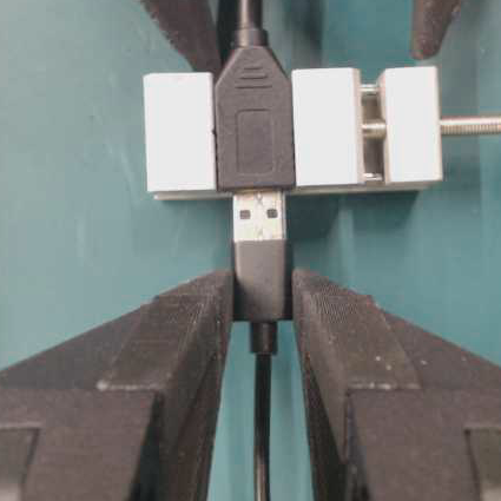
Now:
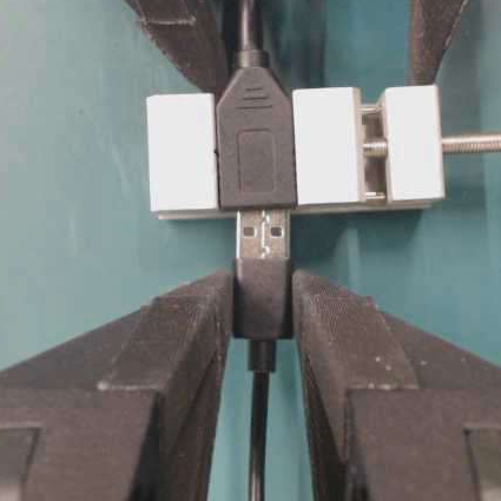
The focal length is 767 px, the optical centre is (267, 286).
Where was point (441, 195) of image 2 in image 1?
[439, 177]
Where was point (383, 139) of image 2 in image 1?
[382, 120]
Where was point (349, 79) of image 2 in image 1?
[348, 60]
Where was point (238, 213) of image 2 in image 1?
[234, 196]
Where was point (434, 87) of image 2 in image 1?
[433, 68]
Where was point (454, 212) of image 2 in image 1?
[450, 194]
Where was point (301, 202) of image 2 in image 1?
[299, 183]
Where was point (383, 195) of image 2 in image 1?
[381, 176]
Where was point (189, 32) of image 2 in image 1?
[187, 9]
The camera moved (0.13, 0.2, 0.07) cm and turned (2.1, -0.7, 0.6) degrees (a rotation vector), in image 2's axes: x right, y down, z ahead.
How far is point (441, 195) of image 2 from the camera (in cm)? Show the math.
In image 1: (439, 177)
Lens distortion: small
With the camera's turn undone = (439, 177) rotated by (-2.1, 0.7, -0.6) degrees = (447, 203)
Shift in y = 203 - 195 = 8 px, too small to triangulate
Depth by eye: about 16.4 cm
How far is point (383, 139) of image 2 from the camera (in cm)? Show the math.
In image 1: (382, 120)
Lens distortion: small
With the camera's turn undone = (382, 120) rotated by (-2.1, 0.7, -0.6) degrees = (389, 148)
Shift in y = 148 - 139 = 9 px, too small to triangulate
Depth by eye: about 16.7 cm
